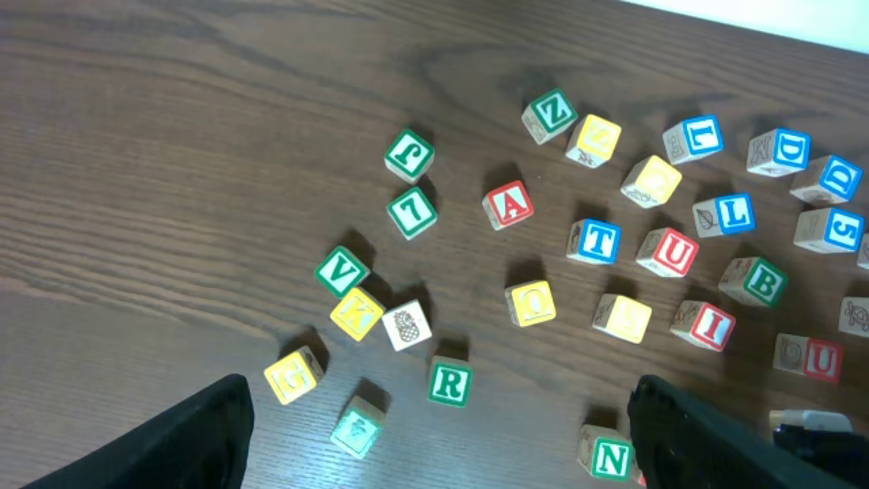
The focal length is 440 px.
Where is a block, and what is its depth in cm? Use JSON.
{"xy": [653, 178], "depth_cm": 35.5}
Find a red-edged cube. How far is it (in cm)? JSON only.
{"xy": [508, 208], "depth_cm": 34.8}
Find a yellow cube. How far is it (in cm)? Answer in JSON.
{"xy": [357, 313], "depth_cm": 33.5}
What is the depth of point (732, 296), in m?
0.38
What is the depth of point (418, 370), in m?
0.36
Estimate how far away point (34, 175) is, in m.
0.36
